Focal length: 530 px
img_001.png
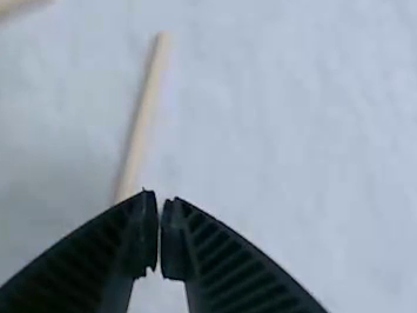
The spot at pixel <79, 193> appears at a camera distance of 19.7 centimetres.
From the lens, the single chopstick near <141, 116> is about 19.9 centimetres away.
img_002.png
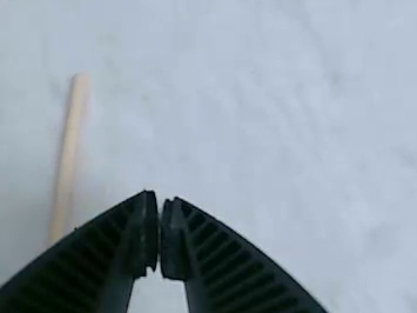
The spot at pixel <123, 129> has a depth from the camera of 19.8 centimetres.
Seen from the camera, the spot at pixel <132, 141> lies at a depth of 19.8 centimetres.
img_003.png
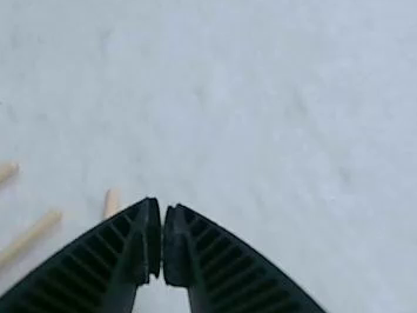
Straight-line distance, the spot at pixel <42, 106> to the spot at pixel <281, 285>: 18.4 centimetres.
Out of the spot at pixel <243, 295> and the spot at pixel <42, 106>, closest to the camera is the spot at pixel <243, 295>.
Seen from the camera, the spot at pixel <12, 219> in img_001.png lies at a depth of 19.6 centimetres.
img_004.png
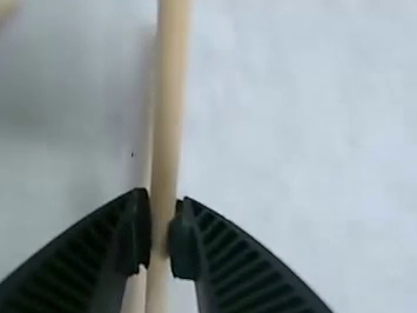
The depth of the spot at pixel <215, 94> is 14.8 centimetres.
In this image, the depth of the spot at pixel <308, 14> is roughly 13.5 centimetres.
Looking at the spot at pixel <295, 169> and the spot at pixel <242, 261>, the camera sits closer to the spot at pixel <242, 261>.
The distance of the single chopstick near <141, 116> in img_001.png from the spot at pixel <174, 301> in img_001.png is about 6.8 centimetres.
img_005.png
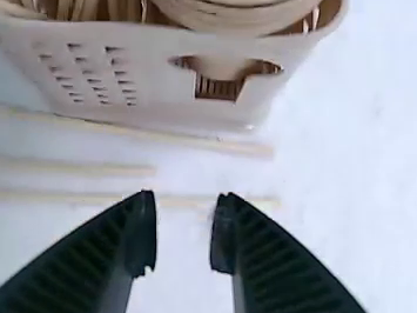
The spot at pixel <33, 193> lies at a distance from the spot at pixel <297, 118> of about 18.0 centimetres.
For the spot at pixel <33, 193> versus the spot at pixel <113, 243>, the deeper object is the spot at pixel <33, 193>.
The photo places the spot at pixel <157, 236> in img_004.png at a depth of 13.7 centimetres.
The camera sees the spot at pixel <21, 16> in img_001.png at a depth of 20.7 centimetres.
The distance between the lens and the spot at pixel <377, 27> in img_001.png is 20.4 centimetres.
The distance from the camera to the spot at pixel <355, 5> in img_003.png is 24.7 centimetres.
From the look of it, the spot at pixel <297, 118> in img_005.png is 35.8 centimetres from the camera.
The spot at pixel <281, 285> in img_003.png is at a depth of 10.2 centimetres.
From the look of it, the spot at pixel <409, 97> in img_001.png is 20.0 centimetres from the camera.
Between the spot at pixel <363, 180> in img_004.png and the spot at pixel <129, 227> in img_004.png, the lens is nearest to the spot at pixel <129, 227> in img_004.png.
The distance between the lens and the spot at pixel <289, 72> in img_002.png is 19.7 centimetres.
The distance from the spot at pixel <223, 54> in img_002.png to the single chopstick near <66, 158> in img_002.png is 7.1 centimetres.
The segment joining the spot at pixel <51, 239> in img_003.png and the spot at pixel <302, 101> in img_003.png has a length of 12.2 centimetres.
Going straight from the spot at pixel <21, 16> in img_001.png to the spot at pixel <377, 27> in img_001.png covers 13.8 centimetres.
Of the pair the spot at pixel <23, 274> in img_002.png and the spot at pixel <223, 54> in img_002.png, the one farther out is the spot at pixel <223, 54> in img_002.png.
